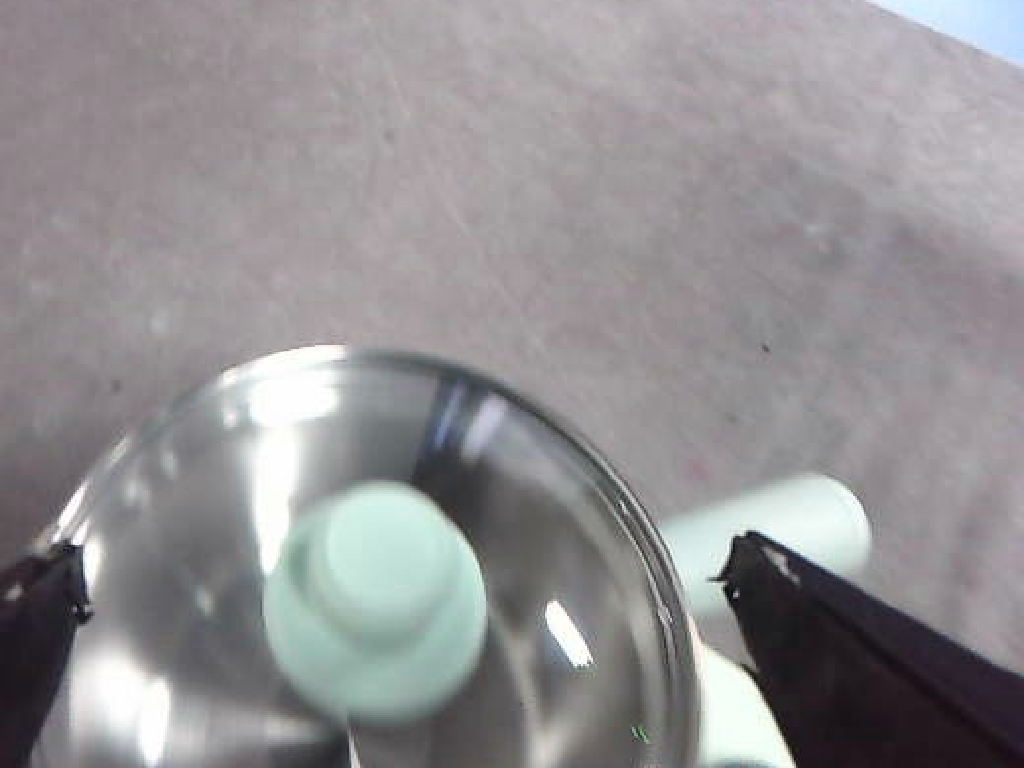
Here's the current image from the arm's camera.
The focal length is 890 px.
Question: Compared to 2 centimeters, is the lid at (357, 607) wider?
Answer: Yep

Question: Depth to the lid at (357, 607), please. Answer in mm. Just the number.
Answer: 181

